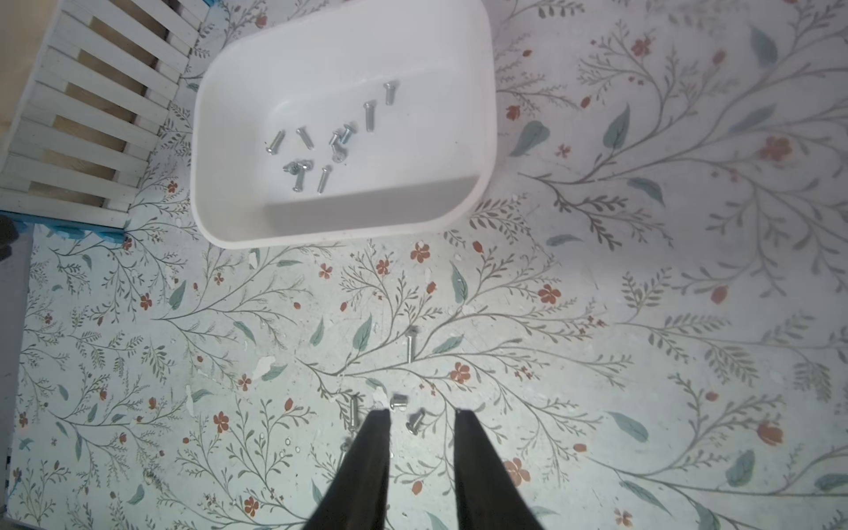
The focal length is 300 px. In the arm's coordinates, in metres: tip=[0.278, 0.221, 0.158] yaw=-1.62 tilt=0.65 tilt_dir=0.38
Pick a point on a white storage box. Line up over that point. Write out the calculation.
White storage box: at (367, 208)
Spot straight below the gripper: (478, 352)
Offset right in the picture ~ -0.097 m
Offset up in the picture ~ 0.113 m
Picture right, in the arm's axes = (cos(yaw), sin(yaw)) = (cos(-1.62), sin(-1.62)) = (-0.049, -0.999)
Picture up, in the arm's axes = (-sin(yaw), cos(yaw)) = (0.999, -0.049)
Move = offset right * picture right + offset up * picture up = -0.097 * (-0.049, -0.999) + 0.113 * (0.999, -0.049) = (0.118, 0.091) m
Target = tip + move = (0.278, 0.221) + (0.118, 0.091) = (0.396, 0.312) m
Distance to move = sqrt(0.118**2 + 0.091**2) = 0.149 m
Already lined up (within 0.02 m)? 0.149 >= 0.02, so no
